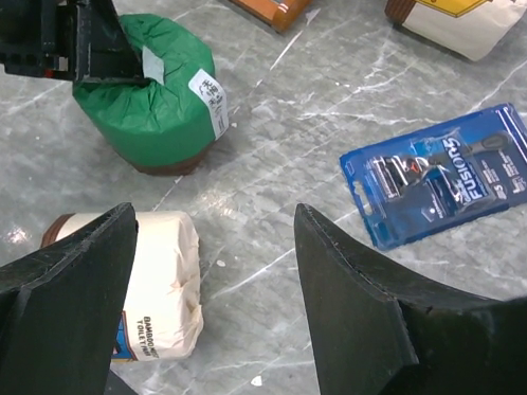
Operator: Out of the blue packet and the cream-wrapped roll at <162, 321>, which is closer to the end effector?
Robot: The cream-wrapped roll
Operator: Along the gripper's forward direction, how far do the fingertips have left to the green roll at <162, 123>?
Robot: About 14.5cm
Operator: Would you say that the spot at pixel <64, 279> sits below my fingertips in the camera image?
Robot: Yes
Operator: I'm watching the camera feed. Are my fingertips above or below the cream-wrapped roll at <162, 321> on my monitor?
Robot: Above
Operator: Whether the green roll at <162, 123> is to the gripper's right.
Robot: No
